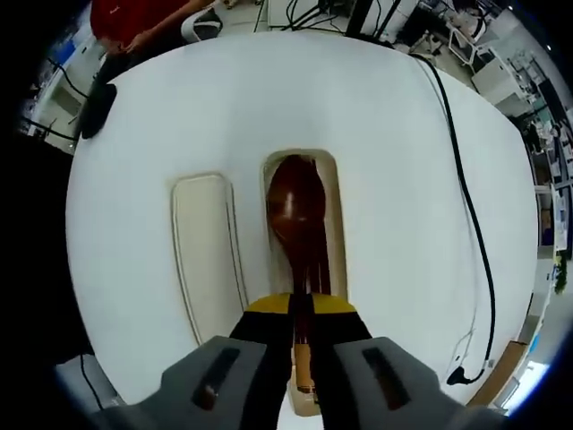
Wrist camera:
The actual distance between the open wooden cutlery case @ <338, 236> and the spot at <280, 102> is close to 126 mm.
Taking depth into account, the dark brown wooden spoon @ <300, 204> and the spot at <438, 279> are 164 mm apart.
Between the open wooden cutlery case @ <338, 236> and the spot at <389, 98>, the greater distance from the camera belongs to the spot at <389, 98>.
The range from the camera to the spot at <438, 279> is 146 mm.
The camera sees the dark brown wooden spoon @ <300, 204> at a depth of 126 mm.
The distance between the lens and the spot at <187, 81> is 149 mm.
The spot at <368, 150> sits 155 mm from the camera.
In camera coordinates, the spot at <383, 359> has a depth of 44 mm.
